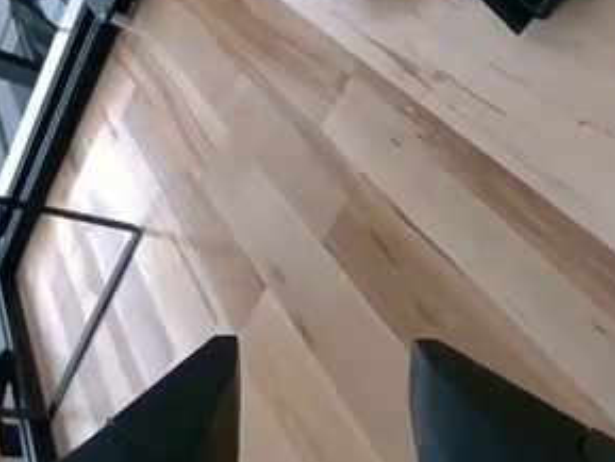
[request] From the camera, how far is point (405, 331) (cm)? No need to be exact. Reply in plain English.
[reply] It's 31cm away.
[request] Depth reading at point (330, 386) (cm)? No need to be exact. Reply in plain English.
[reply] Estimated at 34cm.
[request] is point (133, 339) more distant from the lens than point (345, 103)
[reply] Yes
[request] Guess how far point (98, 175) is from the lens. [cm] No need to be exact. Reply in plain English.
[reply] I'd estimate 63cm.
